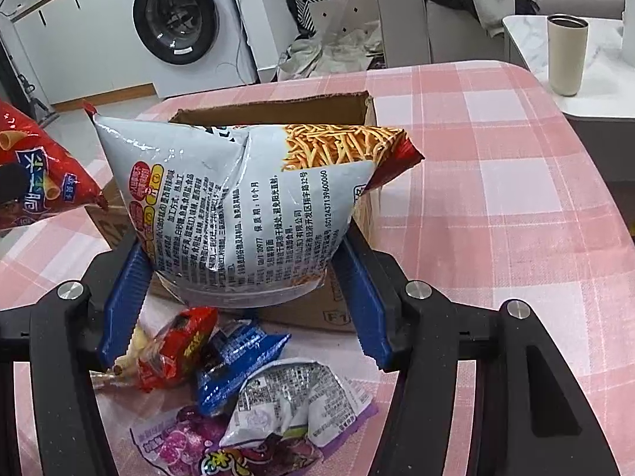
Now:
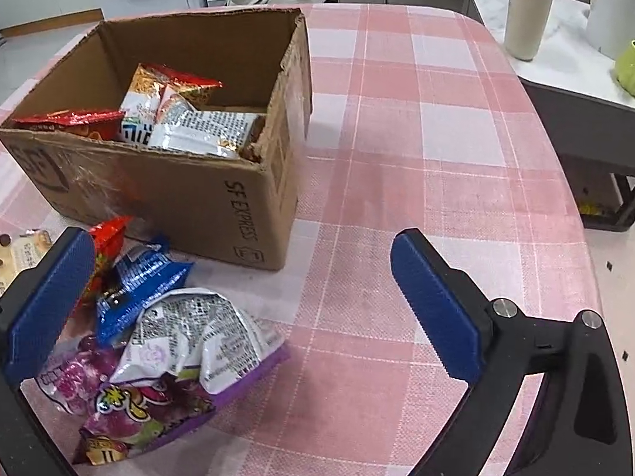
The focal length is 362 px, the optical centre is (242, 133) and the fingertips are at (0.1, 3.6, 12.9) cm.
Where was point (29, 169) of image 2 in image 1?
[117, 243]
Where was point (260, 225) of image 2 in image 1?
[346, 290]
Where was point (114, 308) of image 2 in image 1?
[215, 380]
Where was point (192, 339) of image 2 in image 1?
[293, 403]
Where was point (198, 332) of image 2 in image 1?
[300, 395]
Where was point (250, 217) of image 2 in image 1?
[338, 283]
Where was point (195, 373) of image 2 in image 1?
[300, 431]
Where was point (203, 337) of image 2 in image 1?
[309, 400]
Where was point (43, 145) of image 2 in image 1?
[133, 221]
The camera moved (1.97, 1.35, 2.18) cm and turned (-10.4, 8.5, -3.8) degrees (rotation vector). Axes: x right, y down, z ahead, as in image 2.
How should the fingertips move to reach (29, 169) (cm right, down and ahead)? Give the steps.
Same point in image 1: (117, 243)
Lens distortion: too large to triangulate
Depth ≈ 25.9 cm
Right of the camera ≈ -17.5 cm
Down from the camera ≈ 3.0 cm
Offset = (right, down, depth) - fingertips = (-17.5, 3.0, 25.9) - (0.1, 3.6, 12.9) = (-17.6, -0.6, 13.0) cm
Between the fingers? no
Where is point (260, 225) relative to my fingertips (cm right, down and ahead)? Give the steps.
Same point in image 1: (346, 290)
Lens distortion: too large to triangulate
Depth ≈ 19.8 cm
Right of the camera ≈ 1.0 cm
Down from the camera ≈ 5.2 cm
Offset = (right, down, depth) - fingertips = (1.0, 5.2, 19.8) - (0.1, 3.6, 12.9) = (0.9, 1.6, 6.9) cm
Between the fingers? no
